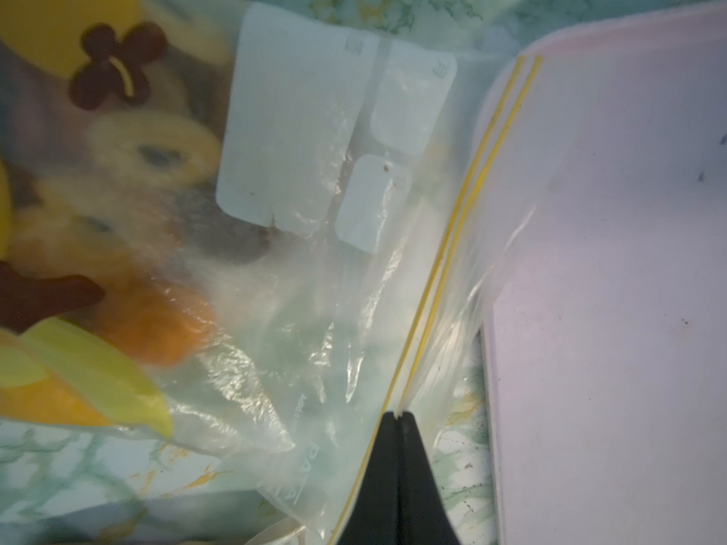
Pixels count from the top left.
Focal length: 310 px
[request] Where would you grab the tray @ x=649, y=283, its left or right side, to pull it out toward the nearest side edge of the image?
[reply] Right
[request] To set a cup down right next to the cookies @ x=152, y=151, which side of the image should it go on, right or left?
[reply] Left
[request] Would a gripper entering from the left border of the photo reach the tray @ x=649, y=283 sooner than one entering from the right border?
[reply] No
